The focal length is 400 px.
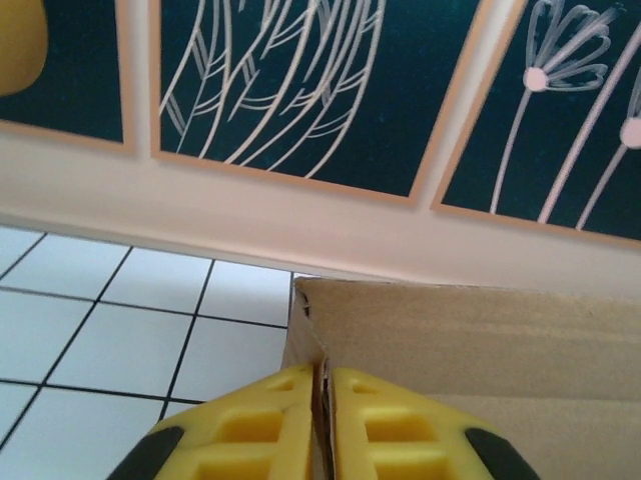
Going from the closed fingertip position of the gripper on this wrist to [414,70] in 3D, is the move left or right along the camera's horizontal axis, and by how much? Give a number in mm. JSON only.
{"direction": "right", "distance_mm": 100}

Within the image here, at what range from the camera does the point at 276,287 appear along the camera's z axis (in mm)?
479

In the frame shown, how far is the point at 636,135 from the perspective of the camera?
462mm

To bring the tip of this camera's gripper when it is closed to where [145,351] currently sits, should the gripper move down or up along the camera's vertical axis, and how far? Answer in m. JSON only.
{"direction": "down", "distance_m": 0.067}

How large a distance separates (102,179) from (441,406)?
51.2 centimetres

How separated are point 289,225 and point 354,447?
46.7 centimetres

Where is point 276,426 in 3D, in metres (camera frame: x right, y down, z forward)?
(-0.007, 0.033, 0.070)

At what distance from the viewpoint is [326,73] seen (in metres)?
0.421

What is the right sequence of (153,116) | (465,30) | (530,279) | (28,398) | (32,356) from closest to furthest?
(28,398) < (32,356) < (465,30) < (153,116) < (530,279)

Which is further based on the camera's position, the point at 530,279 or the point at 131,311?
the point at 530,279

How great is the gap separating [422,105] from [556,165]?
190 mm

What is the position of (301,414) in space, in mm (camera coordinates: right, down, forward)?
(-3, 30, 69)

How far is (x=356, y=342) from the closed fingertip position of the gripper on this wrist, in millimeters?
56

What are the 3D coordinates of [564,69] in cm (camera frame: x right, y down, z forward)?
(26.4, -18.6, 42.0)

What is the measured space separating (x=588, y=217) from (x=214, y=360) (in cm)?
50.2

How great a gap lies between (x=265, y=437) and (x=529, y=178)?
51.2 cm

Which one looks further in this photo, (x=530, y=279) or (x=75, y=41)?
(x=530, y=279)

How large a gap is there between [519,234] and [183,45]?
0.472 meters

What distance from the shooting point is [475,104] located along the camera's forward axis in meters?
0.440

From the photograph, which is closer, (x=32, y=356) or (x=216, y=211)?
(x=32, y=356)

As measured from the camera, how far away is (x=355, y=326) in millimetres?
145

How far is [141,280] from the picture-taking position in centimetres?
44.0

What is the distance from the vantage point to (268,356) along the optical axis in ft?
1.284

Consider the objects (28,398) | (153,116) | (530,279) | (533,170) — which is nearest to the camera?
(28,398)

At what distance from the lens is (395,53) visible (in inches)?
16.16

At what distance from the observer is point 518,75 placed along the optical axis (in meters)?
0.423

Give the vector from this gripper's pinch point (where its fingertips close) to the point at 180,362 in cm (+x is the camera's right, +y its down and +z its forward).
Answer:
(-12.8, 7.7, 27.0)
